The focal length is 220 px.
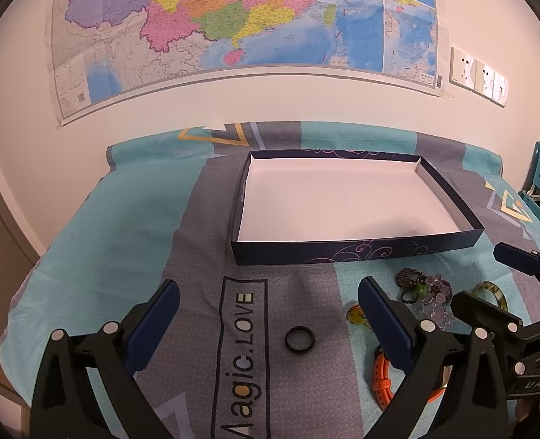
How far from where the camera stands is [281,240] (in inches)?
8.86

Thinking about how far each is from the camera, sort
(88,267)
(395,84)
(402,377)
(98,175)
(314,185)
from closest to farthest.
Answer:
1. (402,377)
2. (88,267)
3. (314,185)
4. (395,84)
5. (98,175)

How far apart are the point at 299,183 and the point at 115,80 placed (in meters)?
0.44

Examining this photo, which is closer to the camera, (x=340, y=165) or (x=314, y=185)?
(x=314, y=185)

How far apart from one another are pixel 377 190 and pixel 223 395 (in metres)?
0.30

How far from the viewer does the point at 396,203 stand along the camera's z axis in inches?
10.33

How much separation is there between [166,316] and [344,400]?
0.426 feet

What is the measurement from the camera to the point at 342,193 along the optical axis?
0.923 ft

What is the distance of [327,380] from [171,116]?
0.48 m

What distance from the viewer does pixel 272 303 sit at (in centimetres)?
17.4

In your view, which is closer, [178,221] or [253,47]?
[178,221]

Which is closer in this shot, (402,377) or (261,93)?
(402,377)

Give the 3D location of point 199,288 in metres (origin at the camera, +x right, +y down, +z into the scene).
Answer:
(-0.063, 0.062, 0.184)

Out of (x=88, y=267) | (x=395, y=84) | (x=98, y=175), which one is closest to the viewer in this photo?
(x=88, y=267)

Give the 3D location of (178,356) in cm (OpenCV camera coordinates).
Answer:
(-7.0, 10.6, 13.6)

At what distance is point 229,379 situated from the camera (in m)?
0.12

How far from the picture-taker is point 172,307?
0.10 m

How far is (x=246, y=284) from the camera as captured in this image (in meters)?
0.19

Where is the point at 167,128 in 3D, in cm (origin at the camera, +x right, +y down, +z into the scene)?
(-21.2, -18.8, 39.9)

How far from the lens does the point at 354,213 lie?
0.25 metres

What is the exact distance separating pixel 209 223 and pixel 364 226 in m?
0.18

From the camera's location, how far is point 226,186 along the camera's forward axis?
0.988ft

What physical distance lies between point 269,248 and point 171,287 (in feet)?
0.33
